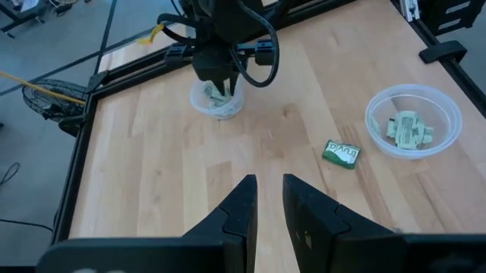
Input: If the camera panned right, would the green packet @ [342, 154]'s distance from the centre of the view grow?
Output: no
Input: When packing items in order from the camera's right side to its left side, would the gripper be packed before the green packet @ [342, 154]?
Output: no
